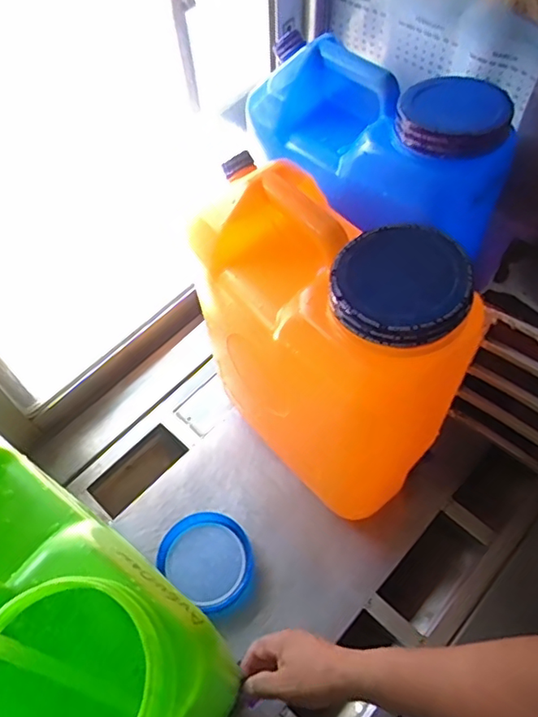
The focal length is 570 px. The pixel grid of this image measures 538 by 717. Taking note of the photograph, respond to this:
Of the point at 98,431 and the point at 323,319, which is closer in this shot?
the point at 323,319

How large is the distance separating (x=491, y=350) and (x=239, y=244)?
33.7cm

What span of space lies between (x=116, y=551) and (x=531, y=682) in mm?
311

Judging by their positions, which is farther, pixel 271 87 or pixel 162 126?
pixel 162 126

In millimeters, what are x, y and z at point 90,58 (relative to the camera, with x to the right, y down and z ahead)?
(-401, -674, 1284)

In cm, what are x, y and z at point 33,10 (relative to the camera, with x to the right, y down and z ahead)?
(-51.2, -75.6, 124.2)

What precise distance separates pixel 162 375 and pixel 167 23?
0.731m

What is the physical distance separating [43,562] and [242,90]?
0.958 metres

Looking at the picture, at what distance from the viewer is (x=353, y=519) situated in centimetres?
75.1

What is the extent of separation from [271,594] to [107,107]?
3.791 ft

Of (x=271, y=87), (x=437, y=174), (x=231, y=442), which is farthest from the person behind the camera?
(x=231, y=442)

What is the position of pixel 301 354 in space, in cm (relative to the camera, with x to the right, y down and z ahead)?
(3.1, -0.4, 54.4)

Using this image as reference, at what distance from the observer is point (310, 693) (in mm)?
532

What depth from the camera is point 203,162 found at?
4.332ft

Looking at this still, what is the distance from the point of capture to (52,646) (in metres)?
0.513

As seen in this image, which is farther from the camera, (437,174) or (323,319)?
(437,174)

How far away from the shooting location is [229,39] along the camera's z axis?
3.354 ft

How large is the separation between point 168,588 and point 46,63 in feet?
4.344

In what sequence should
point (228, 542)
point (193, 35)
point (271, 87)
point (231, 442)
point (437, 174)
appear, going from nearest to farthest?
point (437, 174), point (271, 87), point (228, 542), point (231, 442), point (193, 35)

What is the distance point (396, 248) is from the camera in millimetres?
495

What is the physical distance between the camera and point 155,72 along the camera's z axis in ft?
4.016

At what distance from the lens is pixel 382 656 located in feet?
1.657

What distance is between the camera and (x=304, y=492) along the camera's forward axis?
790mm
